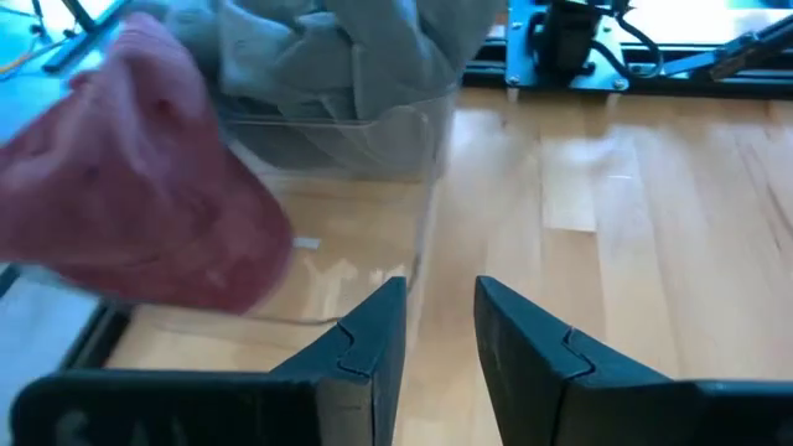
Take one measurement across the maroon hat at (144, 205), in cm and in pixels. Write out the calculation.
Physical size: about 18.5 cm
Endpoints: (47, 110), (249, 308)
Size in the image = sqrt((249 - 47)^2 + (308 - 110)^2) = 283 px
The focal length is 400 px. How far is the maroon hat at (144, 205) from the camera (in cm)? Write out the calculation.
Depth = focal length * physical size / size in the image = 400 * 18.5 / 283 = 26.1 cm
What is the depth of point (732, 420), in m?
0.035
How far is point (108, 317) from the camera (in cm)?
32.7
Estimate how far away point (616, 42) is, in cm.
45.2
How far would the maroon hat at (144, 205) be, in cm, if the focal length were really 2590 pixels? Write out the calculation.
Depth = focal length * physical size / size in the image = 2590 * 18.5 / 283 = 169.3 cm
